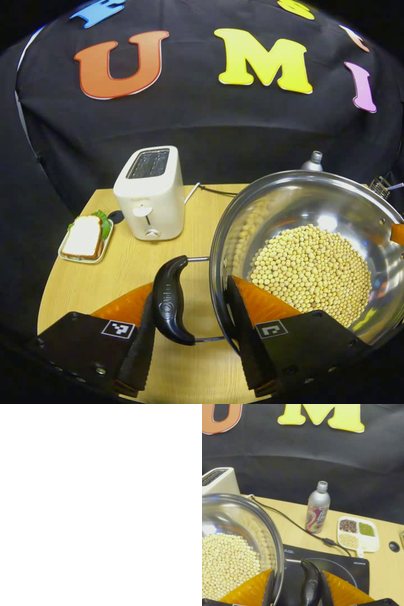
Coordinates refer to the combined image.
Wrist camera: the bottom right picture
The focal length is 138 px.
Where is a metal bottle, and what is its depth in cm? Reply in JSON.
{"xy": [317, 507], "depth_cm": 38.3}
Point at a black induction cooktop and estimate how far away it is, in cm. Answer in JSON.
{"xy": [340, 567], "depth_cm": 31.5}
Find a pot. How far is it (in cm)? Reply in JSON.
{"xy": [211, 529], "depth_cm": 23.4}
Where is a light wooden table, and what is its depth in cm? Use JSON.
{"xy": [396, 576], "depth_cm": 31.2}
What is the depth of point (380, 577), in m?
0.317
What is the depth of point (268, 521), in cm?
18.7
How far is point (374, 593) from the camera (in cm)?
28.0
